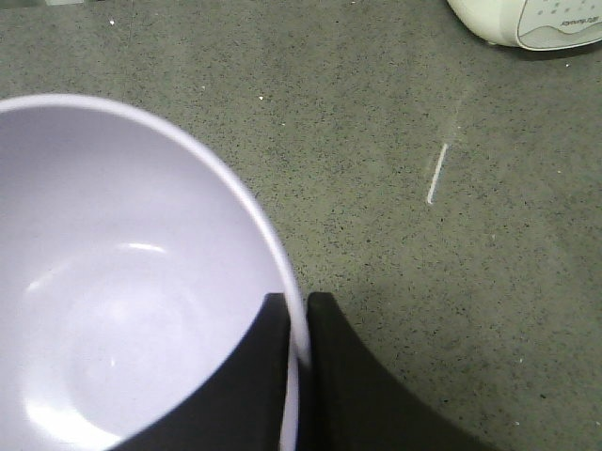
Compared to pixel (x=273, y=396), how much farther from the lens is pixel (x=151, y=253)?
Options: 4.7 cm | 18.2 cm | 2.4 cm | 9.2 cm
9.2 cm
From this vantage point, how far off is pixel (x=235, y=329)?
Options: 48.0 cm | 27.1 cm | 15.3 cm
15.3 cm
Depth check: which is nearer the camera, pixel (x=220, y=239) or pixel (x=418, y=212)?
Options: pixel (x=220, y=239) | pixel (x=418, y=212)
pixel (x=220, y=239)
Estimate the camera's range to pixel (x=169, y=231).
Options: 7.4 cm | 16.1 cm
16.1 cm
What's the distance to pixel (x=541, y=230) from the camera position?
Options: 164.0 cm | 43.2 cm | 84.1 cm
43.2 cm
